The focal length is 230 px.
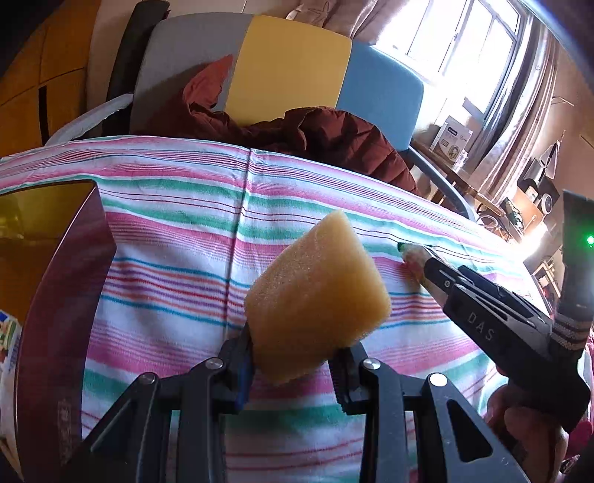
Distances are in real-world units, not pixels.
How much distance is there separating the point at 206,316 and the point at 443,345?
0.19 m

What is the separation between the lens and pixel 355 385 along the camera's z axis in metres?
0.07

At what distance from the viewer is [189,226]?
16.2cm

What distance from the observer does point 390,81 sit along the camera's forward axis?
63.3cm

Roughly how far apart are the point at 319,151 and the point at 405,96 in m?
0.62

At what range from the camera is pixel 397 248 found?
8.82 inches

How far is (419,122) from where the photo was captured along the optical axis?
99.8 centimetres

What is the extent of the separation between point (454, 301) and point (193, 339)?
148mm

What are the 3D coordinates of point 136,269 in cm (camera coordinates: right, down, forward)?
(-10.1, 0.7, 12.3)

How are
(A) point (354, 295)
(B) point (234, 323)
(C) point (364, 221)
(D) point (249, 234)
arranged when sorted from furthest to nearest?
(C) point (364, 221), (D) point (249, 234), (B) point (234, 323), (A) point (354, 295)

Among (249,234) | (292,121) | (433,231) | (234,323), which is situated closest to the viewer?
(234,323)

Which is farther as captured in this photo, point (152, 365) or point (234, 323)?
point (234, 323)

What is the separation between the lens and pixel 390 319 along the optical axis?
0.16 metres

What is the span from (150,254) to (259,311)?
95 mm

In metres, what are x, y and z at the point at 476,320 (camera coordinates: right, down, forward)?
(0.098, 0.033, 0.088)

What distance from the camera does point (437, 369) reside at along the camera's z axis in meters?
0.14

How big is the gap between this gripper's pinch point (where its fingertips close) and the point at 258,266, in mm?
46

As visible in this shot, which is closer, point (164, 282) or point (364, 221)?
point (164, 282)

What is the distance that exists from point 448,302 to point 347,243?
8.3 cm

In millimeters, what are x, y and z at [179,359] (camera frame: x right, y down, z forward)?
(-58, 52, 99)

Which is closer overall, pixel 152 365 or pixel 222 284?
pixel 152 365

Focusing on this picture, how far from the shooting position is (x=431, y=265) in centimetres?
16.8

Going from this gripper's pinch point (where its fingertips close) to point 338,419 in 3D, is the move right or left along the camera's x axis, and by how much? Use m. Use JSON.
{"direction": "right", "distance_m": 0.026}

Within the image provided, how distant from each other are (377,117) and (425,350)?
876 mm

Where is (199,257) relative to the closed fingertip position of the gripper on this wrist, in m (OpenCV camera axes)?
(-0.062, -0.036, 0.015)

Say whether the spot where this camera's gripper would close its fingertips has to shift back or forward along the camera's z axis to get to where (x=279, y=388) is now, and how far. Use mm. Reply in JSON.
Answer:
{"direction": "back", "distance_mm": 26}

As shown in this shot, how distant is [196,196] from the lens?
187 mm
